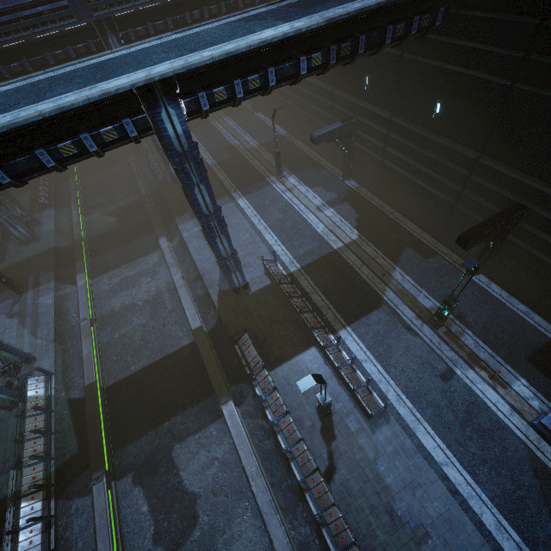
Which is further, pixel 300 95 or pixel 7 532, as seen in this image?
pixel 300 95

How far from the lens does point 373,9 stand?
10.0 meters

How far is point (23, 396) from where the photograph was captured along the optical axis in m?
14.9

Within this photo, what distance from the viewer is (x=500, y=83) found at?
1127cm

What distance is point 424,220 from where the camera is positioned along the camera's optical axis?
18.6m

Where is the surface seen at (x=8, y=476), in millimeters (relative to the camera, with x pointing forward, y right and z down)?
(13258, -12864, 9674)

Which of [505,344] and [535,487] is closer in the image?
[535,487]

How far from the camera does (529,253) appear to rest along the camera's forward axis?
13.3 m

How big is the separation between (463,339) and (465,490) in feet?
21.5

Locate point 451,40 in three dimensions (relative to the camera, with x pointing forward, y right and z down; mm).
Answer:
(12172, 7779, -10365)

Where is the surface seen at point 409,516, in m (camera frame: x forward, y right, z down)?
(10.50, 5.10, 9.20)

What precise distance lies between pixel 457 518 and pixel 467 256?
43.1 ft

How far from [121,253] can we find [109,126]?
54.9 ft

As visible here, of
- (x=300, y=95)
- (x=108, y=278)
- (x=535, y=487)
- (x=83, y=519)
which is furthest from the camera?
(x=300, y=95)

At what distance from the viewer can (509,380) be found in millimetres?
12781

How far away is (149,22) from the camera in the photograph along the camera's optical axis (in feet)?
59.9

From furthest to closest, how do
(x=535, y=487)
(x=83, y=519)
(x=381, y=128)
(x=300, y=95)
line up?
1. (x=300, y=95)
2. (x=381, y=128)
3. (x=83, y=519)
4. (x=535, y=487)

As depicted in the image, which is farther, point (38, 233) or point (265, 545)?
point (38, 233)

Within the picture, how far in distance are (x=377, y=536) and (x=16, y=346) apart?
22.4 metres

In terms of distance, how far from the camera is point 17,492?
1224 cm

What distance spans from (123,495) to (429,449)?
46.3 feet

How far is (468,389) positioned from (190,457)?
13.7m

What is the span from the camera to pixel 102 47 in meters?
18.2
